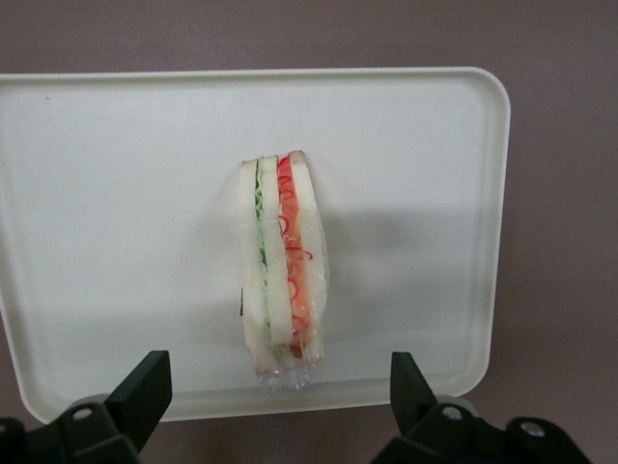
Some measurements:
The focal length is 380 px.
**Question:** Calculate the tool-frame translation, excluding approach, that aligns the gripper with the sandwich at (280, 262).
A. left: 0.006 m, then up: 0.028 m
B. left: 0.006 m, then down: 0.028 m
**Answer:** A. left: 0.006 m, then up: 0.028 m

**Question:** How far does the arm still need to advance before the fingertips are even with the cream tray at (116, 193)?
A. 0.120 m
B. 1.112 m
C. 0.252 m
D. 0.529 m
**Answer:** A. 0.120 m

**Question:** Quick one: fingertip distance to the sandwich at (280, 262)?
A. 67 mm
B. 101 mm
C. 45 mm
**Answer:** A. 67 mm

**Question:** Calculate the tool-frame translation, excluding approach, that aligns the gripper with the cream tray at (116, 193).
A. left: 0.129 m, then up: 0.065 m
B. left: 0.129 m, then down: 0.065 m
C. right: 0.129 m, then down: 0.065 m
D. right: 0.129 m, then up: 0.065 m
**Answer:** A. left: 0.129 m, then up: 0.065 m

